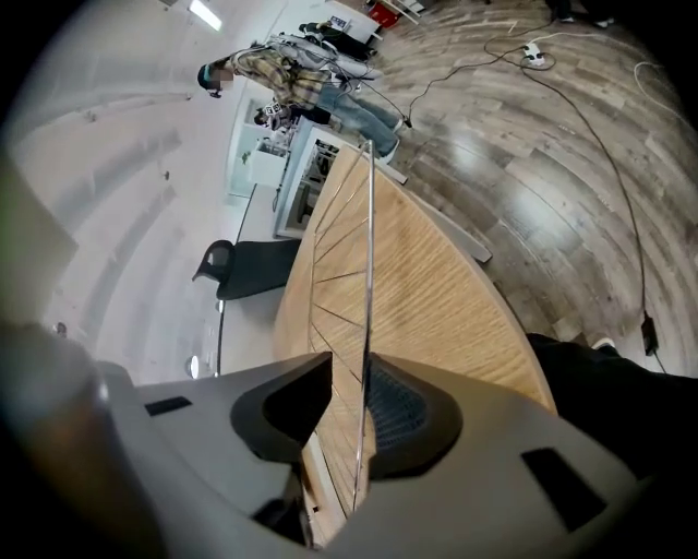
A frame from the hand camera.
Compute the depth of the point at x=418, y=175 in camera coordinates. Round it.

The depth of the point at x=418, y=175 is 105 cm.

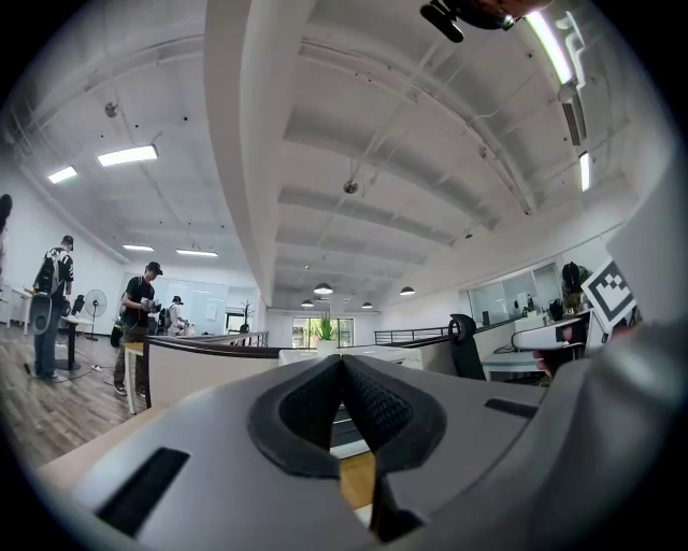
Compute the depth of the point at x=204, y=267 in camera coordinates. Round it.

The depth of the point at x=204, y=267 is 406 cm.

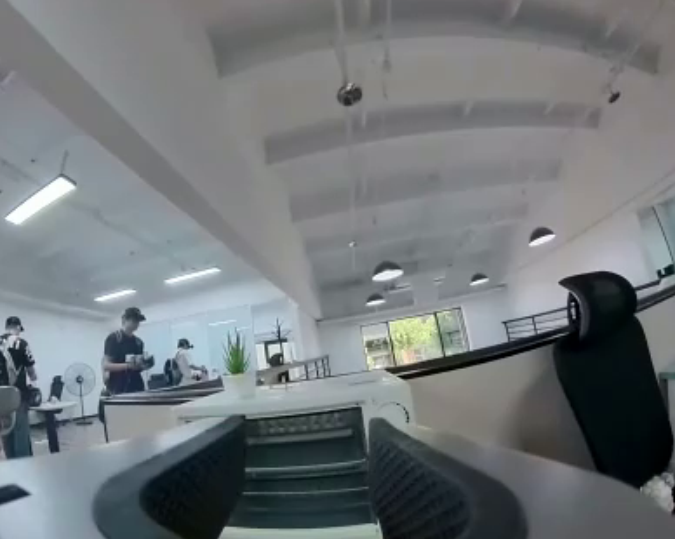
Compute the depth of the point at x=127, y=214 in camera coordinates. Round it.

The depth of the point at x=127, y=214 is 326 cm.

